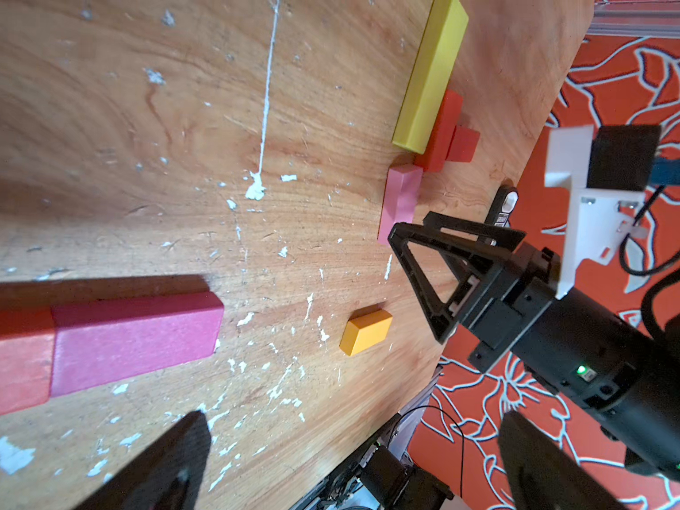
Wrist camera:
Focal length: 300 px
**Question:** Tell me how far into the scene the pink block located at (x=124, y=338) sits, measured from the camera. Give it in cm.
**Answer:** Maybe 11.6 centimetres.

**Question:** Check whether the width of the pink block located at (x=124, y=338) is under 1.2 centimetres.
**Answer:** no

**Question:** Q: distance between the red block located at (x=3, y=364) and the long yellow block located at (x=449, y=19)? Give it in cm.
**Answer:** I'd say 26.2 centimetres.

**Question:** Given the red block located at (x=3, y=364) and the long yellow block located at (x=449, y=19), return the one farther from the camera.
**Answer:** The long yellow block is the farther one.

